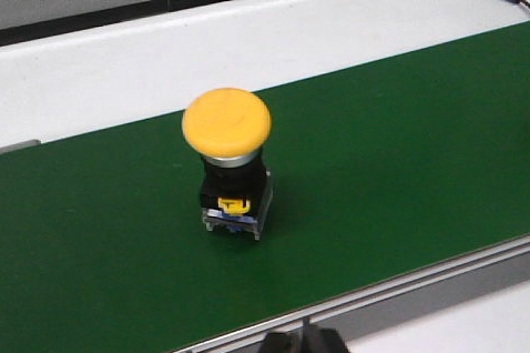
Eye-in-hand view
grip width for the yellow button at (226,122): 37 mm.
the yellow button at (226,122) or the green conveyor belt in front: The yellow button.
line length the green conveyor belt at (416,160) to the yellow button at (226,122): 138 mm.
